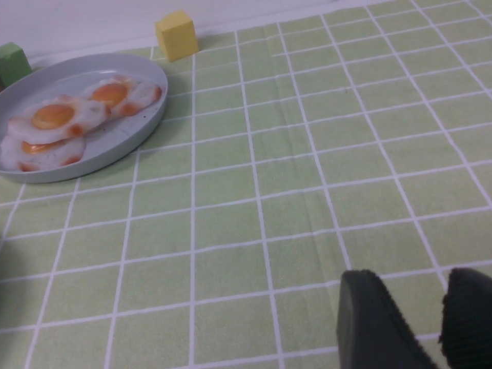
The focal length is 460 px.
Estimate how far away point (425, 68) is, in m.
0.406
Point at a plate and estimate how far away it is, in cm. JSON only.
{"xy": [67, 77], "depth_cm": 50.2}
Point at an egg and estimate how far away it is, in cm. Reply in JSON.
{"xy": [62, 118], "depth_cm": 41.6}
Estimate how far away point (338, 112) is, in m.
0.385
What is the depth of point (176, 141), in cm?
39.7
